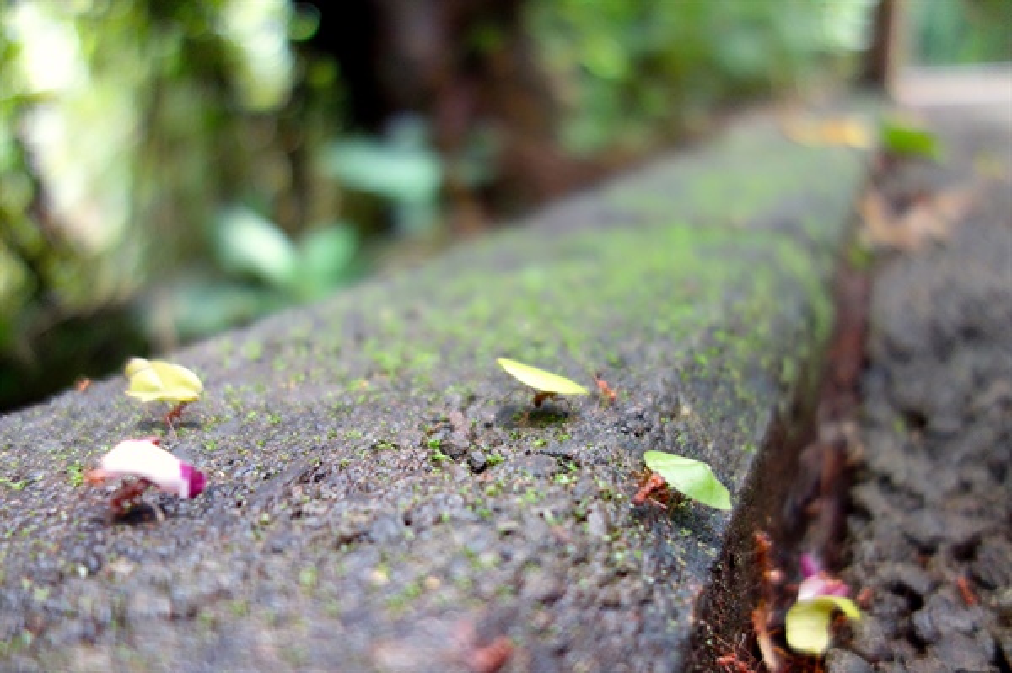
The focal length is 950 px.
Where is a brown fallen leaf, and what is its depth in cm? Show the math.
Location: (913, 218)
Edge pixels: (862, 230), (972, 204)
Apparent span = √((972 - 862)² + (230 - 204)²) = 113 px
Physical span ≈ 5.3 cm
Depth = focal length × physical span / apparent span = 950 × 5.3 / 113 = 44.6 cm
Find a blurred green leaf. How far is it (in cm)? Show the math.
Location: (385, 169)
Edge pixels: (328, 157), (439, 181)
Apparent span = √((439 - 328)² + (181 - 157)²) = 114 px
Physical span ≈ 7.2 cm
Depth = focal length × physical span / apparent span = 950 × 7.2 / 114 = 60.0 cm
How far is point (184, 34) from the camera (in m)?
0.527
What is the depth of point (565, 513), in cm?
19.4
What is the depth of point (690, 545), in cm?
19.6
